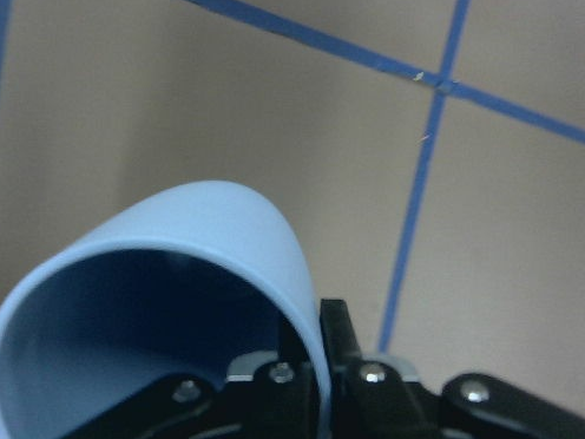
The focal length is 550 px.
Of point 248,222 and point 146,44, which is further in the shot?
point 146,44

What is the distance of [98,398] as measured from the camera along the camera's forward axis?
0.538 feet

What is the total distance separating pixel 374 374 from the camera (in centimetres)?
11.9

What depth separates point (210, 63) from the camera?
0.279 m

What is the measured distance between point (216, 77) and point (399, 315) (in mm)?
212

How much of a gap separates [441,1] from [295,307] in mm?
295

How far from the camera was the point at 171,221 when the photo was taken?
0.144m

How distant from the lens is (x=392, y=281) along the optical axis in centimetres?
38.1

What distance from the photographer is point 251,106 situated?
0.297 meters

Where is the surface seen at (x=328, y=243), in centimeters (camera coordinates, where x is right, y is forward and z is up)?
(2.2, 34.5, -1.5)

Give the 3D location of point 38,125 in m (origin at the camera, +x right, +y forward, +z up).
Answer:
(-0.114, 0.242, 0.042)

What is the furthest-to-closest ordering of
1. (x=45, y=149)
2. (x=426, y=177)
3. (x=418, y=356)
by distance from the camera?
1. (x=418, y=356)
2. (x=426, y=177)
3. (x=45, y=149)

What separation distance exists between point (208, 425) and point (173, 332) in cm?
12.6

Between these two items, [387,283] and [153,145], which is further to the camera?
[387,283]

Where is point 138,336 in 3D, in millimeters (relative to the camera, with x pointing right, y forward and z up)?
(-54, 194, -41)

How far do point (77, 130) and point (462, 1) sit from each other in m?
0.262

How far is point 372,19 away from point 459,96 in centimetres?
9.1

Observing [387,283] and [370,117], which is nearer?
[370,117]

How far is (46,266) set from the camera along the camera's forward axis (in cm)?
11.9

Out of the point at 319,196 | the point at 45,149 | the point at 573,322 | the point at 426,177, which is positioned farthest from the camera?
the point at 573,322

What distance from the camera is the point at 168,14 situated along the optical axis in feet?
0.861

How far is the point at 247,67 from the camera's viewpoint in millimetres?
291

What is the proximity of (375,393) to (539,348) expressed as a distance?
43.8 centimetres
